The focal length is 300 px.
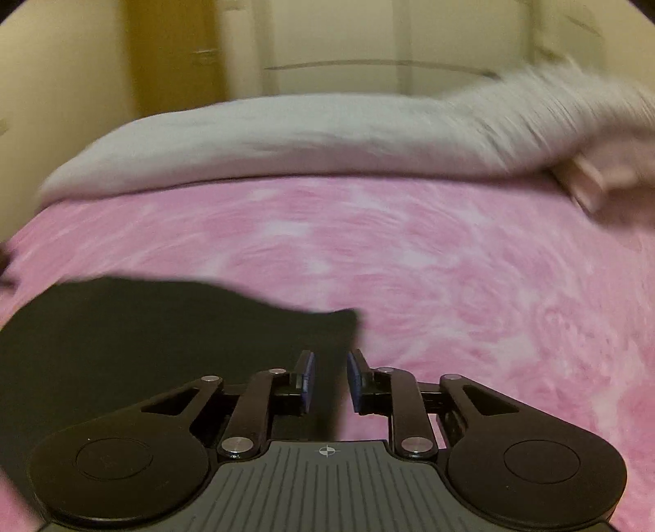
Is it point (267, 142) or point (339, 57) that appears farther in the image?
point (339, 57)

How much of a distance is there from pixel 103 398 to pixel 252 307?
6.94 inches

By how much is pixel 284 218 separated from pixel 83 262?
384 mm

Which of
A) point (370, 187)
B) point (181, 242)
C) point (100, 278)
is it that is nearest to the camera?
point (100, 278)

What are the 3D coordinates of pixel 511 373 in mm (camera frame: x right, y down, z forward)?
(158, 77, 222)

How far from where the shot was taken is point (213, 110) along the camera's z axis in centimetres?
78.3

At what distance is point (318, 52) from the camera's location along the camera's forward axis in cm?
148.7

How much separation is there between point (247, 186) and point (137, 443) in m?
0.569

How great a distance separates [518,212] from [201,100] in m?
2.137

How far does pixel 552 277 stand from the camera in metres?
0.313

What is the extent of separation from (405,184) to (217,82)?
1.864m

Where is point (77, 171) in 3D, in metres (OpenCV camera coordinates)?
(-0.768, -0.343, 0.647)

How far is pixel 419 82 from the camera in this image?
1.517 metres

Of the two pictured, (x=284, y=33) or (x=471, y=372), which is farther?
(x=284, y=33)

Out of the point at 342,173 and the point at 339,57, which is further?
the point at 339,57

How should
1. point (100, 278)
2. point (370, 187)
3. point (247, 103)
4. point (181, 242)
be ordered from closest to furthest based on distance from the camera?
1. point (100, 278)
2. point (181, 242)
3. point (370, 187)
4. point (247, 103)

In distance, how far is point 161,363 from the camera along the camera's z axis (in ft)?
0.797

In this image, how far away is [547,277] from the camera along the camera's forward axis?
0.313 m

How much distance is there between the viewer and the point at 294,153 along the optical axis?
54.5 cm

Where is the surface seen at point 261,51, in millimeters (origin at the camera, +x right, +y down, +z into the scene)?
(-430, -1483, 1503)

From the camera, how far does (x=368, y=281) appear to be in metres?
0.334

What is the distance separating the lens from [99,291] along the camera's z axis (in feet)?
1.081

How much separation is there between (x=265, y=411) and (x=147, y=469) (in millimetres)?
34
